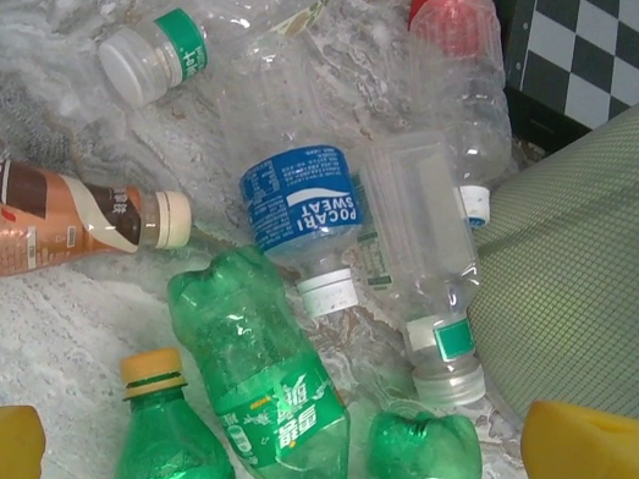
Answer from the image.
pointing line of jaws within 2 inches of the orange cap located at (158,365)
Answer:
No
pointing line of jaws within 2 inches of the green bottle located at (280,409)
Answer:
No
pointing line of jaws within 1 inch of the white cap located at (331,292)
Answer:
No
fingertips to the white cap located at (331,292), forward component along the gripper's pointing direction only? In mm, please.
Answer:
157 millimetres along the approach axis.
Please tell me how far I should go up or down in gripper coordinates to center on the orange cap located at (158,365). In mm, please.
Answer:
Move the gripper 77 millimetres down.
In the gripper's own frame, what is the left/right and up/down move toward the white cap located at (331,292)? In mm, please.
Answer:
Shift 28 millimetres right and 61 millimetres down.
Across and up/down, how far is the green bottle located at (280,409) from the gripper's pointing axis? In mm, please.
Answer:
Move 1 millimetre right and 92 millimetres down.
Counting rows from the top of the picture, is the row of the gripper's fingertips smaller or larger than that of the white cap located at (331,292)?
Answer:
The row number is larger for the gripper's fingertips.
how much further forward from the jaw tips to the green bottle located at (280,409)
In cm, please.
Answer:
10.1 centimetres more.
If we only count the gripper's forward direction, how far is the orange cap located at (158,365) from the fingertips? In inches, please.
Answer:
About 4.5 inches, forward only.
